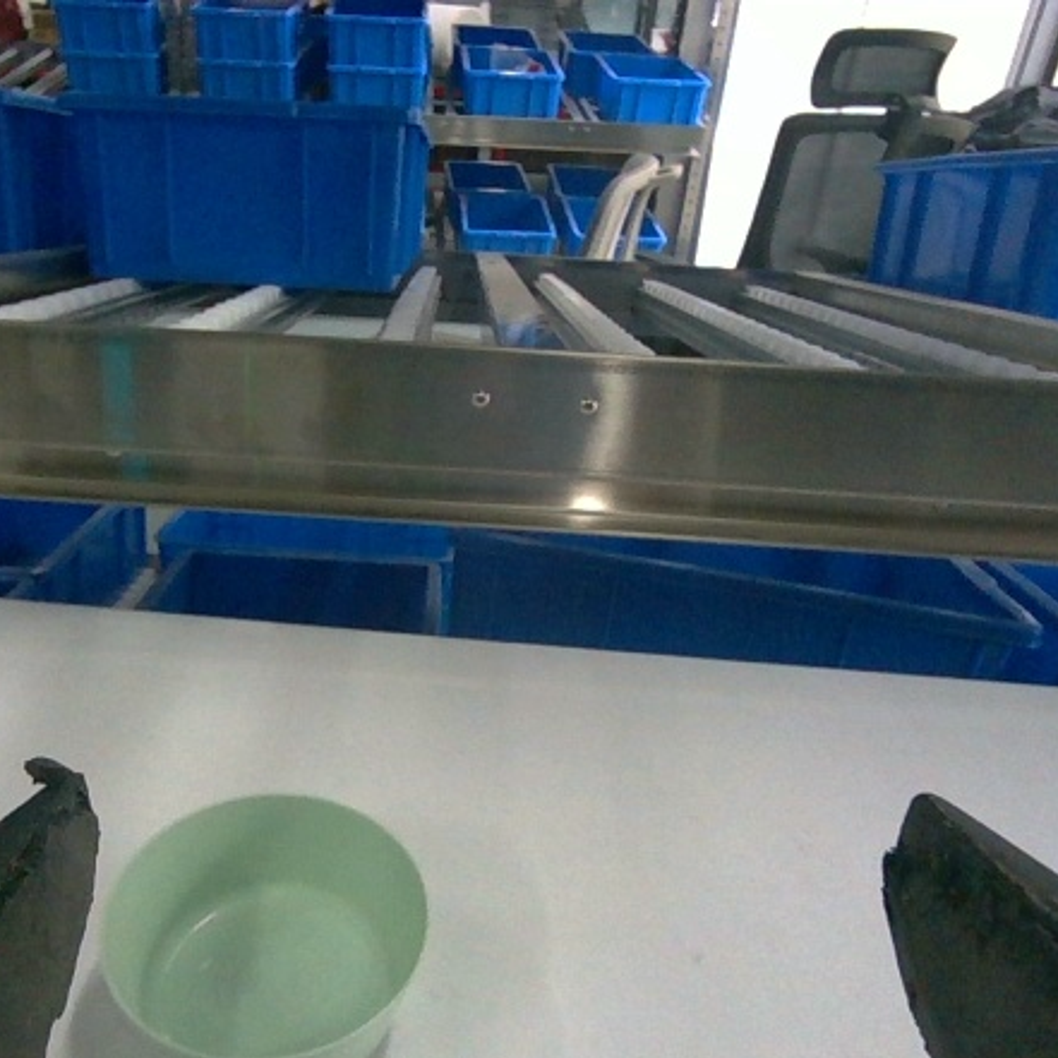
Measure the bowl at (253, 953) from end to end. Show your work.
Real span ≈ 11.4 cm
Edges: (167, 1047), (375, 821)
Apparent span = √((375 − 167)² + (1047 − 821)²) = 307 px
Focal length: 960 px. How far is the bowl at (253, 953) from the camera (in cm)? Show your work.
Distance from the camera = focal length × real span ÷ apparent span = 960 × 11.4 ÷ 307 = 35.6 cm
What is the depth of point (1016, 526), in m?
0.547
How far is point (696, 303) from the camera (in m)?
1.070
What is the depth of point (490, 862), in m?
0.438
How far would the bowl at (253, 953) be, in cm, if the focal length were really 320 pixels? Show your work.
Distance from the camera = focal length × real span ÷ apparent span = 320 × 11.4 ÷ 307 = 11.9 cm
